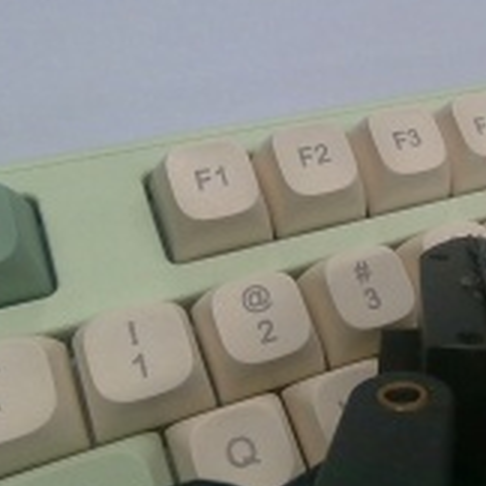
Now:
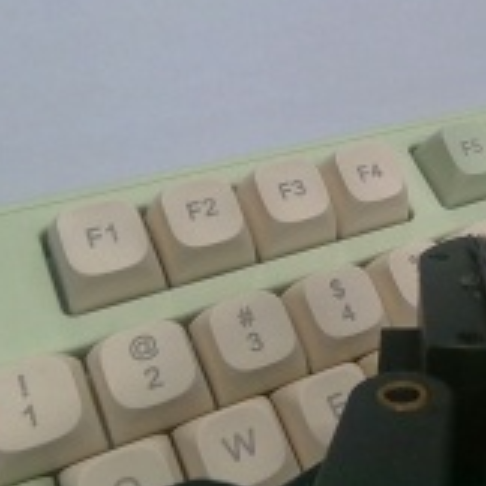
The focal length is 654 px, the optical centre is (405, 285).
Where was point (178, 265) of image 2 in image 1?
[288, 215]
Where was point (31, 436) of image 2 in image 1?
[140, 387]
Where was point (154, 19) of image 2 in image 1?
out of view
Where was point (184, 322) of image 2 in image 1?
[295, 275]
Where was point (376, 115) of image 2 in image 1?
[470, 76]
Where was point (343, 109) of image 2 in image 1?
[436, 69]
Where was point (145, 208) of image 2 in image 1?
[254, 152]
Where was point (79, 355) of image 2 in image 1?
[185, 305]
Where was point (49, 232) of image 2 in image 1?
[154, 174]
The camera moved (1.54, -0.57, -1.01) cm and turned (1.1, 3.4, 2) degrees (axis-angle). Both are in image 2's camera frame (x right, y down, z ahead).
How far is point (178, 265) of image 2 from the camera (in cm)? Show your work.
Same point in image 1: (288, 215)
Lens distortion: small
Without the rotation = (288, 215) rotated by (-1.1, -3.4, -2) degrees = (246, 232)
Shift in x = 246 - 178 = 68 px
Pixels from centre = 246 - 405 = -159 px
Depth = (focal length * move right - pixels from centre * move ahead) / shift = (654 * 1.54 - (-159) * (-1.01)) / 68 = (1007.16 - 160.59) / 68 = 846.57 / 68 = 12.4 cm
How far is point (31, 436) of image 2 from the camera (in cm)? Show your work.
Same point in image 1: (140, 387)
Lens distortion: small
Without the rotation = (140, 387) rotated by (-1.1, -3.4, -2) degrees = (97, 413)
Shift in x = 97 - 31 = 66 px
Pixels from centre = 97 - 405 = -308 px
Depth = (focal length * move right - pixels from centre * move ahead) / shift = (654 * 1.54 - (-308) * (-1.01)) / 66 = (1007.16 - 311.08) / 66 = 696.08 / 66 = 10.5 cm
